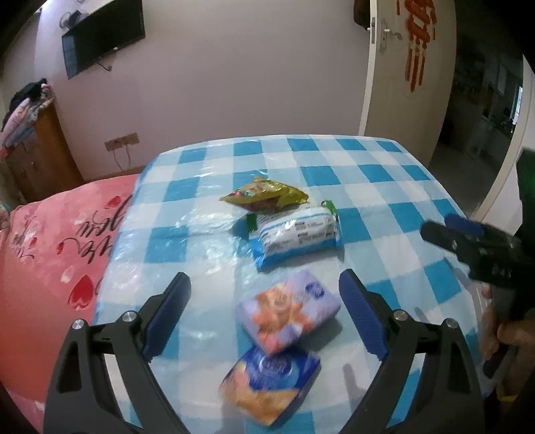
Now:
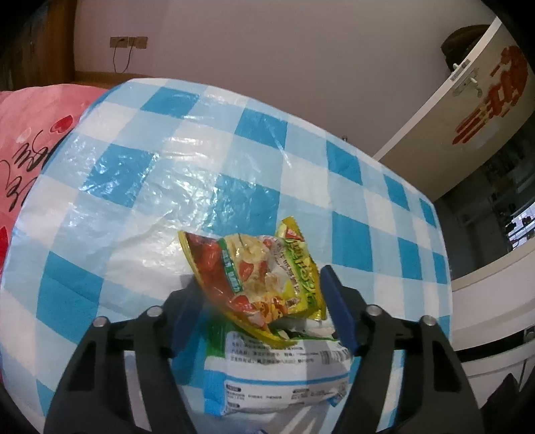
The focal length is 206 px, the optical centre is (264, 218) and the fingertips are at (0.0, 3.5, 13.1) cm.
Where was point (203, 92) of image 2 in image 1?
[208, 145]
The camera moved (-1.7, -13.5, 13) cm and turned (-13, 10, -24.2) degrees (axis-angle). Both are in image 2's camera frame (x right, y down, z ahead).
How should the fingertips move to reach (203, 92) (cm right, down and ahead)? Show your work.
Same point in image 1: (208, 145)
Lens distortion: too large to triangulate
Depth: about 21.6 cm
Right of the camera: about -7.6 cm
Down from the camera: about -15.8 cm
Offset = (right, down, depth) - fingertips = (-7.6, -15.8, 21.6) - (0.0, 3.5, 13.1) = (-7.6, -19.3, 8.5) cm
Between the fingers? no
